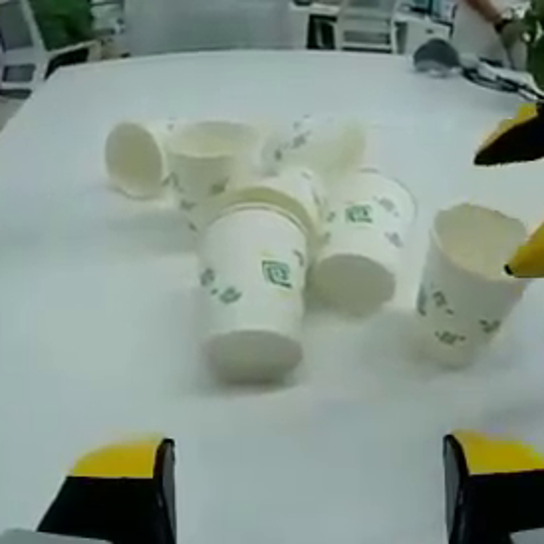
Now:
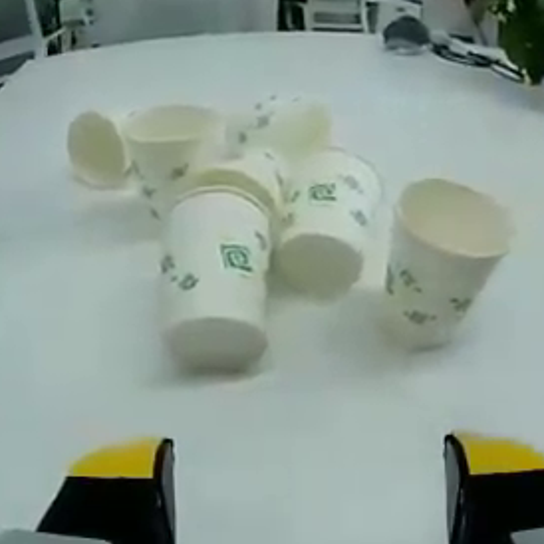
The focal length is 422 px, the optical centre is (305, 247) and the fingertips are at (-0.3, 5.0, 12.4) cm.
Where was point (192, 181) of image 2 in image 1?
[232, 197]
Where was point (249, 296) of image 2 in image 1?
[288, 312]
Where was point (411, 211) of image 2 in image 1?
[446, 235]
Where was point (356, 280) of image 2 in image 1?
[388, 300]
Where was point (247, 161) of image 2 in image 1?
[285, 180]
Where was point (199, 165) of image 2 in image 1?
[238, 182]
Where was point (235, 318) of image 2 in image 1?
[274, 332]
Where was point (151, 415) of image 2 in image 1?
[179, 423]
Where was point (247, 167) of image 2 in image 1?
[285, 186]
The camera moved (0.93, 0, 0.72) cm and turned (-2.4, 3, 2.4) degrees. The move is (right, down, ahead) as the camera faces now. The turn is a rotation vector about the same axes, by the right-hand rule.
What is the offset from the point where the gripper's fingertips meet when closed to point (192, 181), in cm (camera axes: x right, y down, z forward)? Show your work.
Match in image 1: (232, 197)
Lens distortion: too large to triangulate
Depth ≈ 26.2 cm
Right of the camera ≈ -7.3 cm
Down from the camera ≈ -4.3 cm
From the fingertips = (right, down, depth) − fingertips = (-7.3, -4.3, 26.2) − (-0.3, 5.0, 12.4) = (-7.0, -9.3, 13.8) cm
Would the fingertips close on that exact spot? no
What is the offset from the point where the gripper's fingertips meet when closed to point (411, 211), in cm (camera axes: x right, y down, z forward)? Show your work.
Match in image 1: (446, 235)
Lens distortion: too large to triangulate
Depth ≈ 23.7 cm
Right of the camera ≈ 6.1 cm
Down from the camera ≈ -2.1 cm
From the fingertips = (right, down, depth) − fingertips = (6.1, -2.1, 23.7) − (-0.3, 5.0, 12.4) = (6.4, -7.1, 11.3) cm
Would the fingertips close on that exact spot? no
